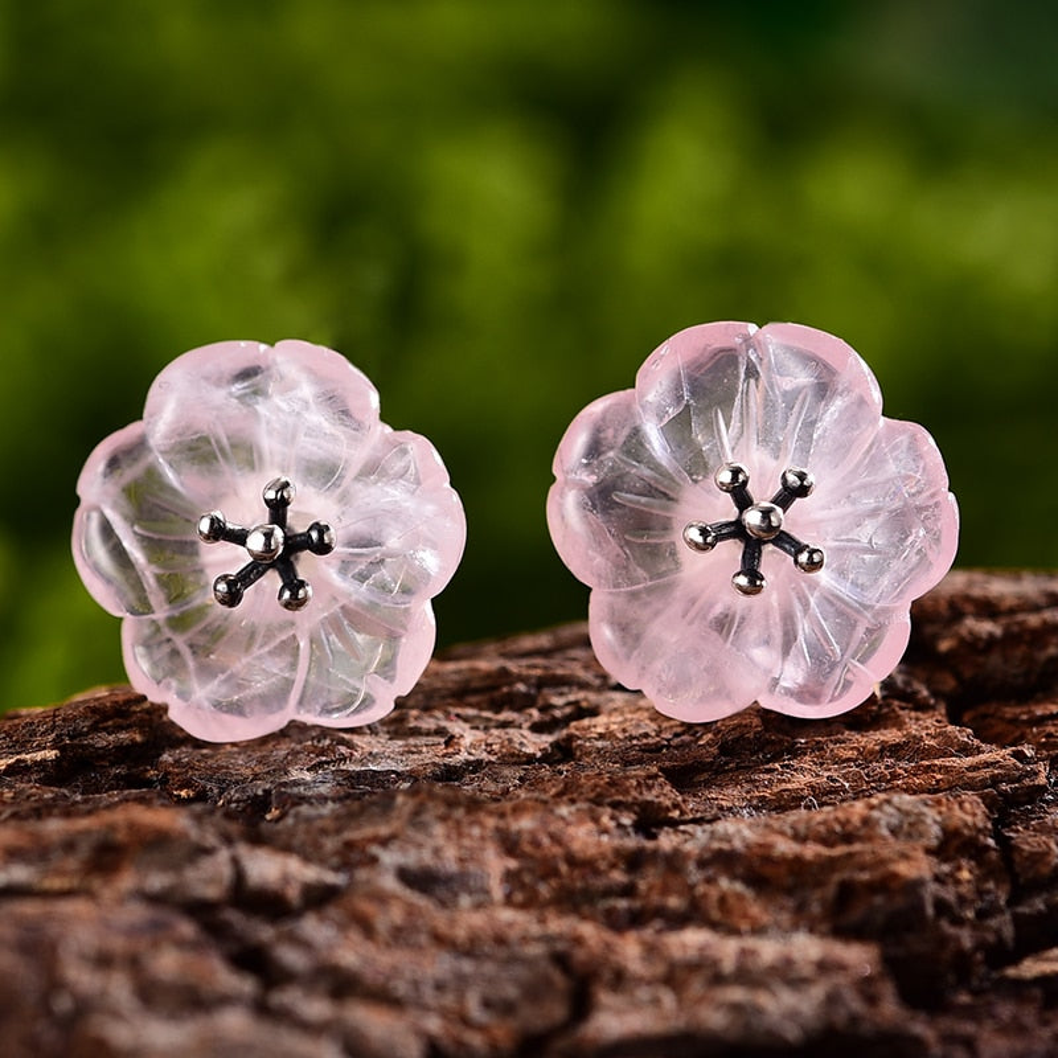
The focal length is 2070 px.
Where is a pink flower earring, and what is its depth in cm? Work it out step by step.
Position in the image: (750, 525)
Edge pixels: (667, 343), (837, 712)
Size in the image = √((837 - 667)² + (712 - 343)²) = 406 px
Actual size ≈ 1.6 cm
Distance = focal length · actual size / size in the image = 2070 · 1.6 / 406 = 8.2 cm
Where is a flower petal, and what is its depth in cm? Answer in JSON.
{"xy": [758, 400], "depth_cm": 8.2}
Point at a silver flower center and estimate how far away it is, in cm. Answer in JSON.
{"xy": [267, 549], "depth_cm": 7.9}
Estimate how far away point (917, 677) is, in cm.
8.8
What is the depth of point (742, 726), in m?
0.085
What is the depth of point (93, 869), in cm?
6.9
